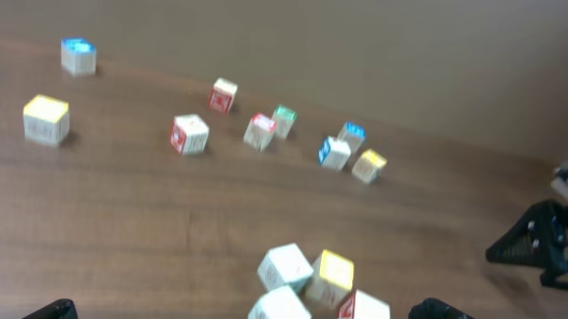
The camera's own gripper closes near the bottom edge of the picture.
1. fingertips to the blue-topped cube near (79, 53), full move in tool frame pls
A rough figure will do. Write numbers in words.
Left: two hundred thirteen millimetres, up: forty millimetres, forward: three hundred eighty-nine millimetres
2. Along the gripper's pointing direction, would the yellow-topped cube near (46, 111) lie beyond a 500 millimetres advance?
No
3. Operator question: is the yellow-topped cube near (46, 111) on the right of the gripper?
No
